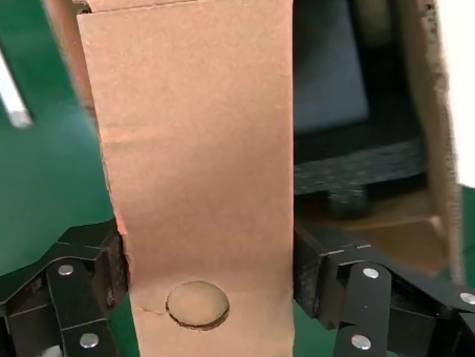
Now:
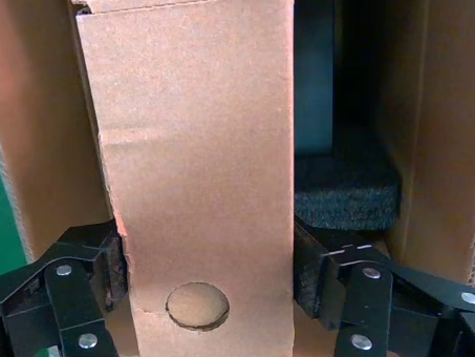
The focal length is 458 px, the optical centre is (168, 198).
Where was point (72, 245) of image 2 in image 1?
on the gripper
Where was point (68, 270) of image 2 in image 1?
on the gripper
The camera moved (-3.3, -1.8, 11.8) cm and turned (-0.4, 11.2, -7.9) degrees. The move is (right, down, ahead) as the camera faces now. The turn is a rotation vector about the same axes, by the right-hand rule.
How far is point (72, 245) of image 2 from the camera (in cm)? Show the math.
Same point in image 1: it moves with the camera, so can't triangulate
Depth ~ 14.0 cm
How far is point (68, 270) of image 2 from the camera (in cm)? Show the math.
Same point in image 1: it moves with the camera, so can't triangulate
Depth ~ 12.1 cm
